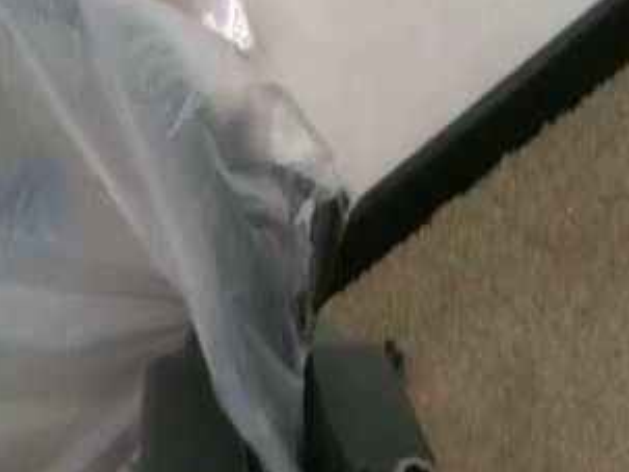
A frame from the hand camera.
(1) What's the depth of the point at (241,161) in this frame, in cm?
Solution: 11.1 centimetres
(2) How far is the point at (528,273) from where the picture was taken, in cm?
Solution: 50.4 centimetres
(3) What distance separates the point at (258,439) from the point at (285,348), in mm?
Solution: 13 millimetres
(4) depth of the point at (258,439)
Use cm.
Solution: 10.0 centimetres
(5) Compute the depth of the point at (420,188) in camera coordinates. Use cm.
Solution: 54.1 centimetres
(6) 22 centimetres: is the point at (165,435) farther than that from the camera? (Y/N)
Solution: N
